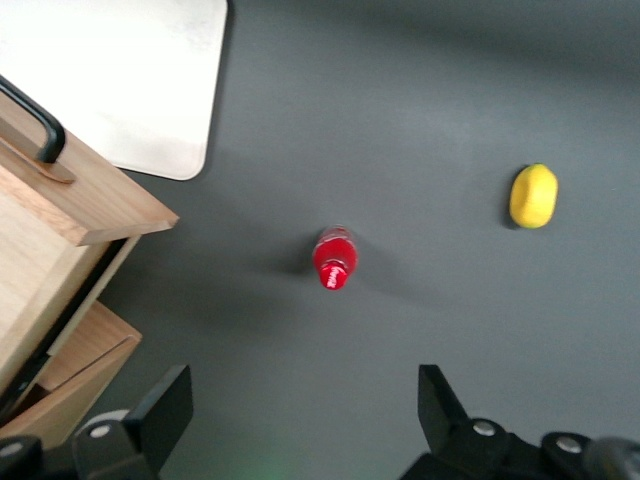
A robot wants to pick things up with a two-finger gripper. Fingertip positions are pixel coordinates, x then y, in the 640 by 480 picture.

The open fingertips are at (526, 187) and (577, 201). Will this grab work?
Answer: No

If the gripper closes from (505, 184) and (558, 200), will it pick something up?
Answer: Yes

